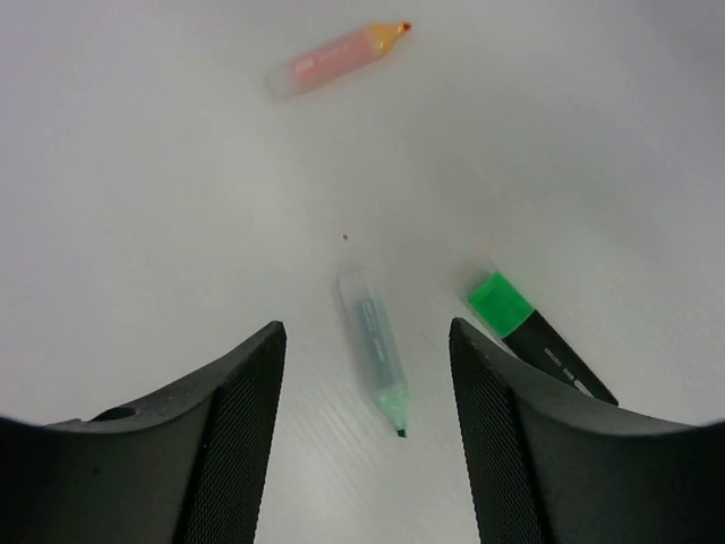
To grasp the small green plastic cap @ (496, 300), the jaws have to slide right.
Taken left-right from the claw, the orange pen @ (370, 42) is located 0.3 centimeters right.
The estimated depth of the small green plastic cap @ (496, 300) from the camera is 26.5 centimeters.
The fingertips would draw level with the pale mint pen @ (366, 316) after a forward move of 7.9 centimeters.
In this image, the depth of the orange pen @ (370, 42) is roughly 29.5 centimeters.
